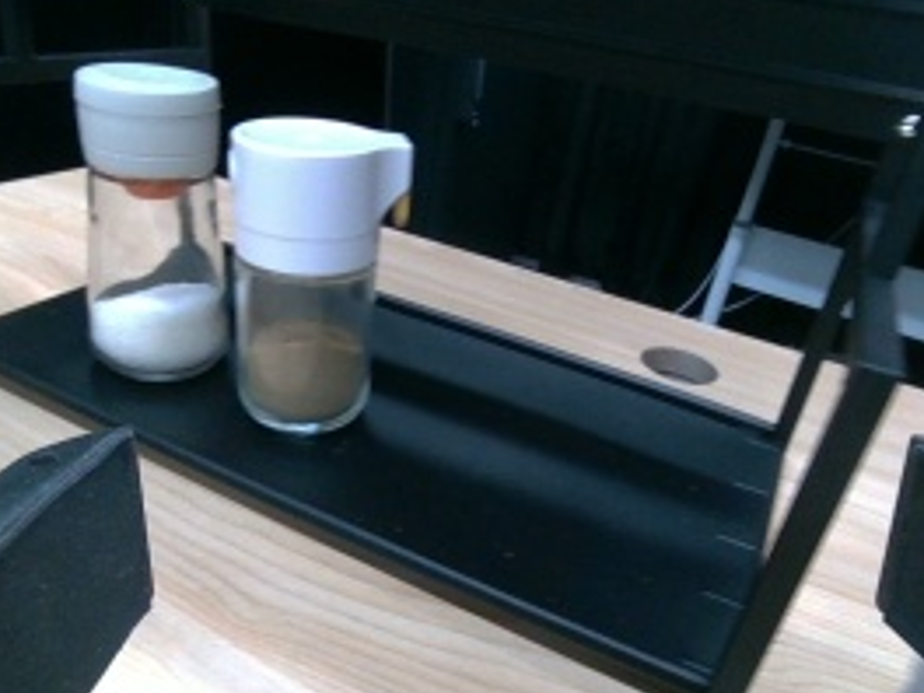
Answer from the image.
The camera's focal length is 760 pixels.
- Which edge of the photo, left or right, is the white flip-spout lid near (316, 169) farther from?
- right
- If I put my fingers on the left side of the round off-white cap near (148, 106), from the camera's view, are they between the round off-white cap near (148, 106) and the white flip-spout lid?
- no
